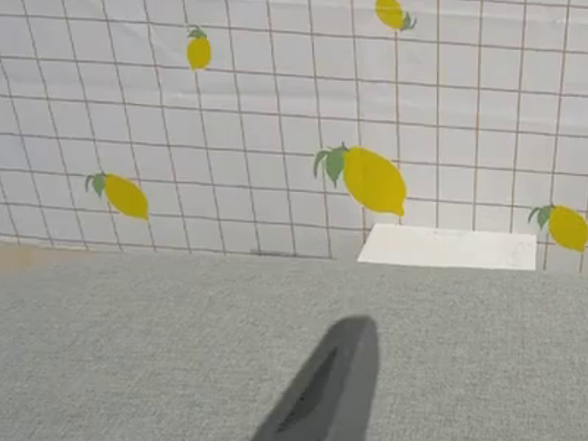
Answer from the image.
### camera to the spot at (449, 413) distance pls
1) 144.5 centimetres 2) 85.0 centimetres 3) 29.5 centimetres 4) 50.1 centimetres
3

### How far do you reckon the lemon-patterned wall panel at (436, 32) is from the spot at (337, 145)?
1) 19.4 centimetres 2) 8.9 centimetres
1

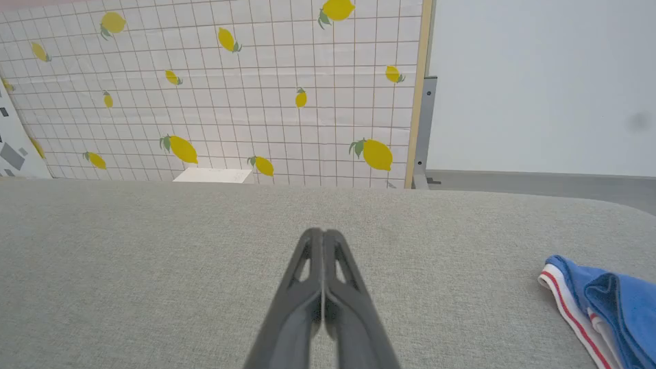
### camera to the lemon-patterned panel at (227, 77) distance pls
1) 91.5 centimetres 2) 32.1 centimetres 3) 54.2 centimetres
1

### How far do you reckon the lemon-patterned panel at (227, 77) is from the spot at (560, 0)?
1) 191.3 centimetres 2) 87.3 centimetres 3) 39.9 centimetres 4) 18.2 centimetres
2

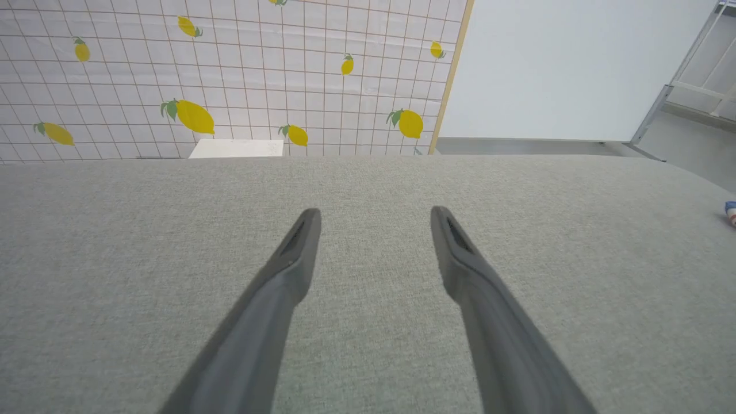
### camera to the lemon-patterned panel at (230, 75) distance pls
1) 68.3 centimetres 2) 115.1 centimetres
1

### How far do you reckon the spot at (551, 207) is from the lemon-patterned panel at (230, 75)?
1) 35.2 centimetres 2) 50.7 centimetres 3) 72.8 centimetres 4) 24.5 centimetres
3

